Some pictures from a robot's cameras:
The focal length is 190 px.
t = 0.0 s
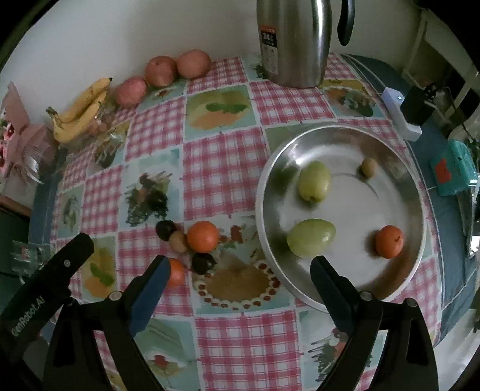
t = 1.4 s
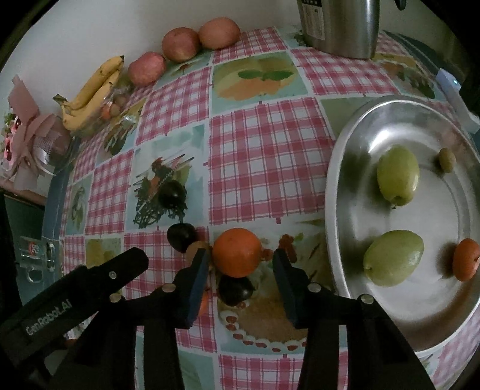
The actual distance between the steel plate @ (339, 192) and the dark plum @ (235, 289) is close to 100mm.
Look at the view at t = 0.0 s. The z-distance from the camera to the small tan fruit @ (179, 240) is 201mm.
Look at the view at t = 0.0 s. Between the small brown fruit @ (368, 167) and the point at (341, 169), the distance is 39mm.
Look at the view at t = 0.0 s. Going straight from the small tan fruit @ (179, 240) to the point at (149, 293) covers 126mm.
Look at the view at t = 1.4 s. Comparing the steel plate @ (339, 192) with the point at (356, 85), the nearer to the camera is the steel plate @ (339, 192).
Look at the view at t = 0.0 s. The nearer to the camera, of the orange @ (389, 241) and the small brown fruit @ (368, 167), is the orange.
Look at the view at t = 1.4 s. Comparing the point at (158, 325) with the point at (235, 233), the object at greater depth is the point at (235, 233).
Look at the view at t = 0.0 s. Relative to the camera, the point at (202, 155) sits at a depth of 255mm.
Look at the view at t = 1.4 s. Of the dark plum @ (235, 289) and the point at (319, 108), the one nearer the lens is the dark plum @ (235, 289).
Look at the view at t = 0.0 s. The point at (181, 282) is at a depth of 196mm.
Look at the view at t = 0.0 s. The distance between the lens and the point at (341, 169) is 217mm.
